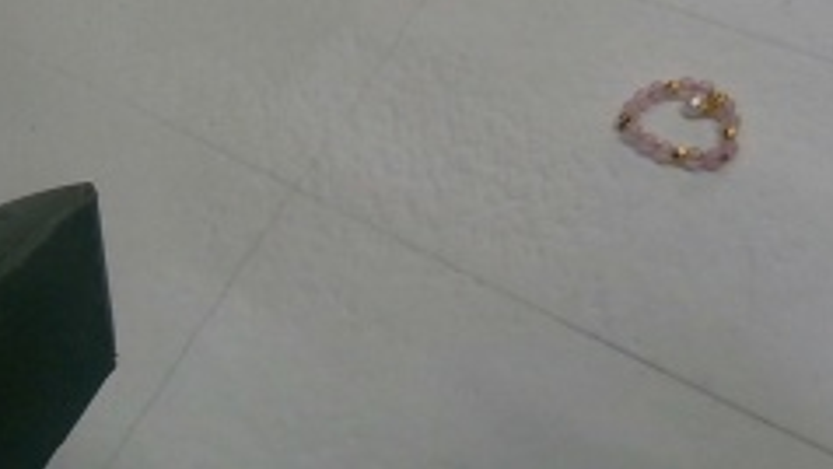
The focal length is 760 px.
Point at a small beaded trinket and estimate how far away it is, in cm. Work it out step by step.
Location: (708, 103)
Endpoints: (619, 110), (736, 133)
Apparent size = sqrt((736 - 619)^2 + (133 - 110)^2) = 119 px
Real size ≈ 2.9 cm
Depth = focal length * real size / apparent size = 760 * 2.9 / 119 = 18.5 cm
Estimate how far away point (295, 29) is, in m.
0.223
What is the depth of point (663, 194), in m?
0.184
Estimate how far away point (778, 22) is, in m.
0.202
